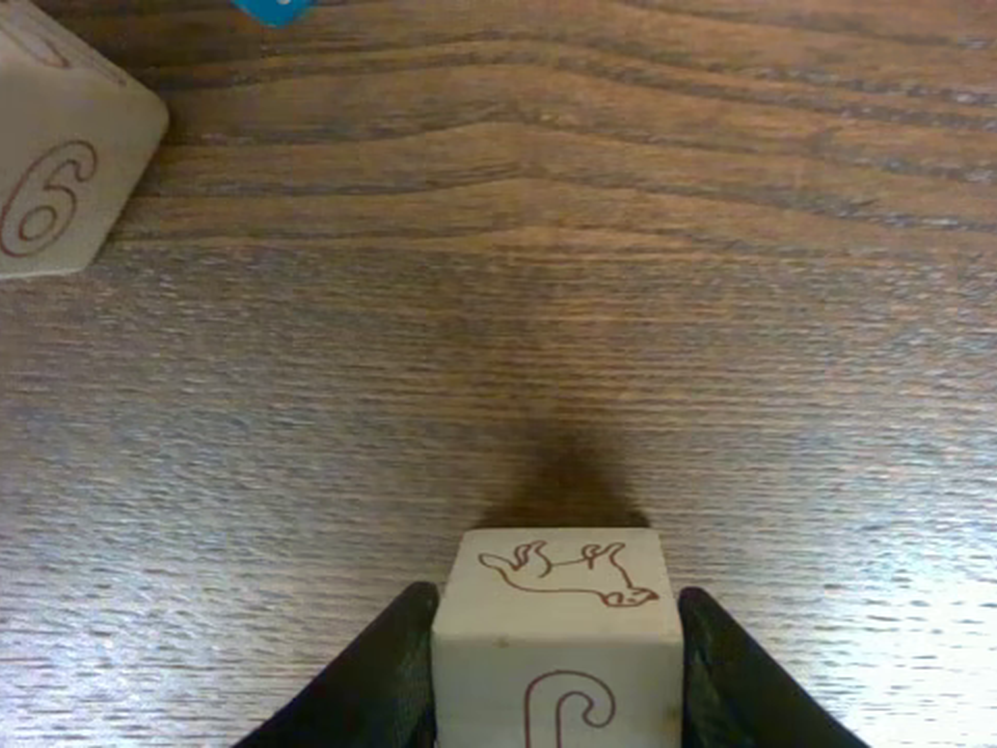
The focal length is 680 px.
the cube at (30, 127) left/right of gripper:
Left.
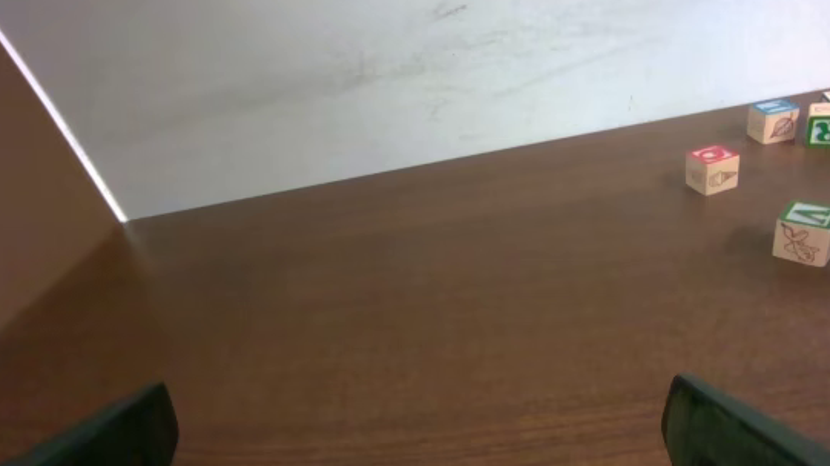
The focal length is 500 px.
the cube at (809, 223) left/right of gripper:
Right.
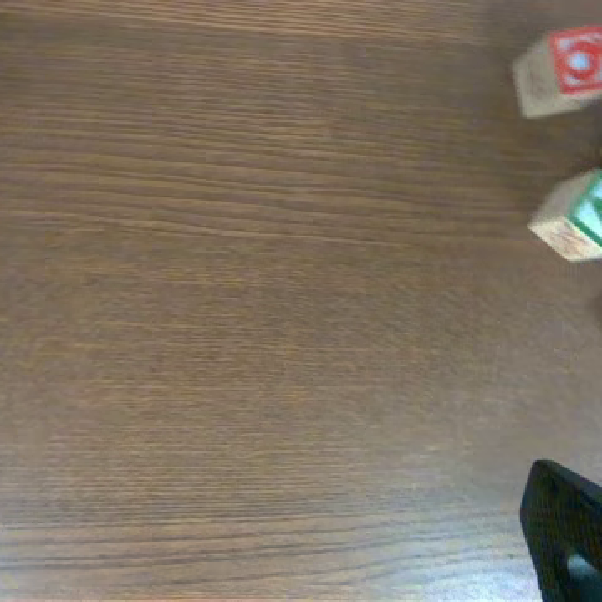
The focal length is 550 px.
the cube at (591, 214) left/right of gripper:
Right.
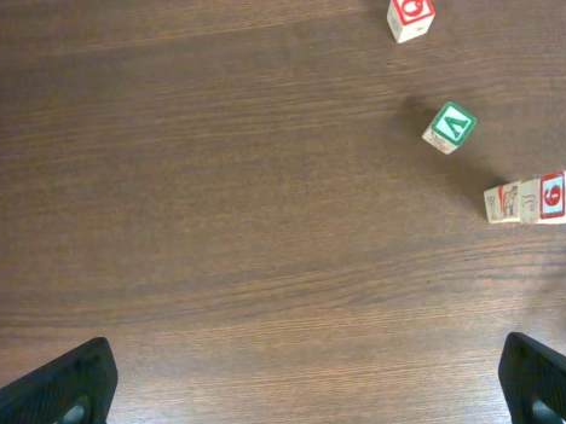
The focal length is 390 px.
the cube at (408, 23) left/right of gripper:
Right.
